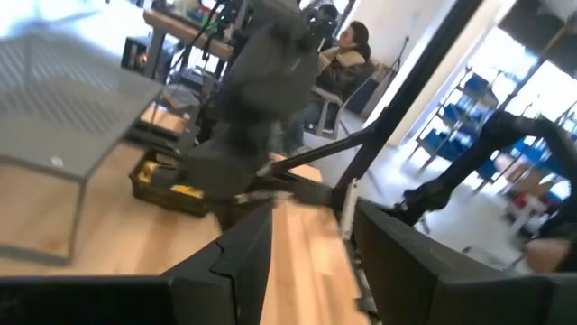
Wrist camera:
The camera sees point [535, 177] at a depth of 427.2 centimeters.
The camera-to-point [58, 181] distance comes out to 46.6 centimeters.
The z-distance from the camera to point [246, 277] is 6.7 centimeters.
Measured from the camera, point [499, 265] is 285.7 centimeters away.
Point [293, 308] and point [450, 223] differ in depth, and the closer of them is point [293, 308].
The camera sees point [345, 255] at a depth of 64.8 centimeters.
